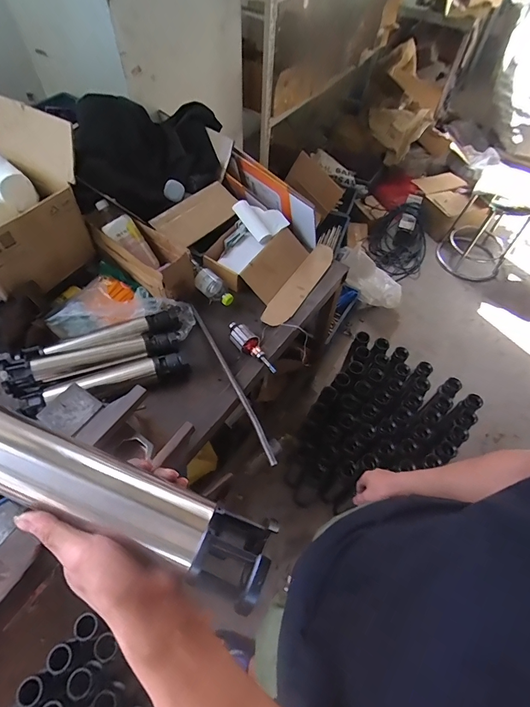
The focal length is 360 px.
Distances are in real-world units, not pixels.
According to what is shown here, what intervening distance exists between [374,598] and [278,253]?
910mm

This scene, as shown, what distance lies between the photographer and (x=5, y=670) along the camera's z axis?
1.098 metres

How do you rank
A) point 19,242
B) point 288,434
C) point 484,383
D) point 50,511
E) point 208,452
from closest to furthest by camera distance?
point 50,511
point 19,242
point 208,452
point 288,434
point 484,383

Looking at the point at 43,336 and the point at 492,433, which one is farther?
the point at 492,433

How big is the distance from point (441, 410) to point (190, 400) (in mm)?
939

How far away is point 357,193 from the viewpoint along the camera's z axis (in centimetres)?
237.6

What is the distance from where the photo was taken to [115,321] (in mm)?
902

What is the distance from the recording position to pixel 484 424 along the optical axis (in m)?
1.691

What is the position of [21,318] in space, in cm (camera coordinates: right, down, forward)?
(-55.6, -7.9, 82.5)

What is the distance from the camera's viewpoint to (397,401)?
51.89 inches

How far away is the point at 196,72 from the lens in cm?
158.4

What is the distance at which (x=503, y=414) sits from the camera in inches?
68.89

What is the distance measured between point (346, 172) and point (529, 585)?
2.659 metres

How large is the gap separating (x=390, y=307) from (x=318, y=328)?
0.491m

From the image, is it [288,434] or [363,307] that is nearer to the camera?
[288,434]

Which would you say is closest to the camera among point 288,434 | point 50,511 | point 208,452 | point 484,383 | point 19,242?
point 50,511

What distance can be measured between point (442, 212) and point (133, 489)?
2.766 metres

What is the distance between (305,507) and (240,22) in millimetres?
2104

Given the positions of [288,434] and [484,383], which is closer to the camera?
[288,434]

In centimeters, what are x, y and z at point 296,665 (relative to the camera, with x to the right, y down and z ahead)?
(3.5, 34.5, 39.9)

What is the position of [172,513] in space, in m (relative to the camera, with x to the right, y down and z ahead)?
(-0.078, 0.135, 0.306)

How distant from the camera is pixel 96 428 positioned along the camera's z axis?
0.622 meters

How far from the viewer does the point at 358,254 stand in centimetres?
192.6
